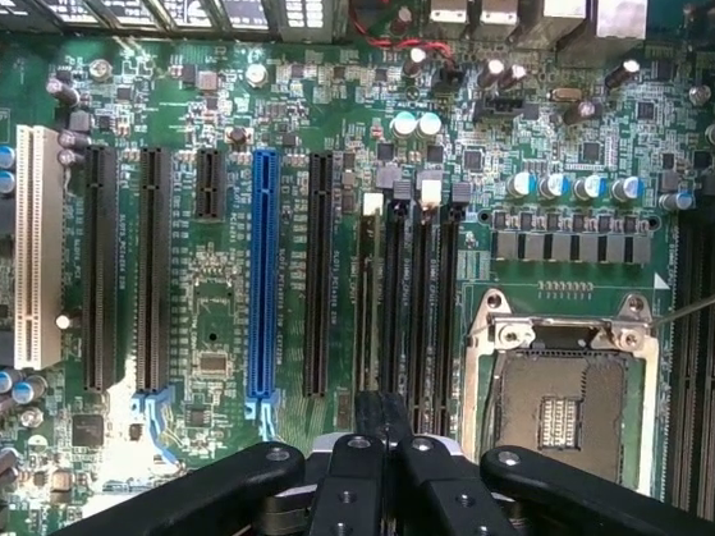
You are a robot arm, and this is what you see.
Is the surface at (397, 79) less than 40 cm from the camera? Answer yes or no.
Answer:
Yes.
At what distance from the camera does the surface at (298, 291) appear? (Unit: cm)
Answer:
From the lens, the surface at (298, 291) is about 19.0 cm away.
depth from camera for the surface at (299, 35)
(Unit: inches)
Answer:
The z-distance from the camera to the surface at (299, 35) is 7.1 in.
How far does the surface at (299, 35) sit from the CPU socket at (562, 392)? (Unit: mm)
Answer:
The direct distance between the CPU socket at (562, 392) and the surface at (299, 35) works out to 167 mm.
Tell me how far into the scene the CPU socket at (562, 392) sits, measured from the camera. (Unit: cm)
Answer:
The estimated depth of the CPU socket at (562, 392) from the camera is 19.7 cm.
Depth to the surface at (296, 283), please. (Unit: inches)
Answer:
Measured from the camera, the surface at (296, 283) is 7.5 in away.
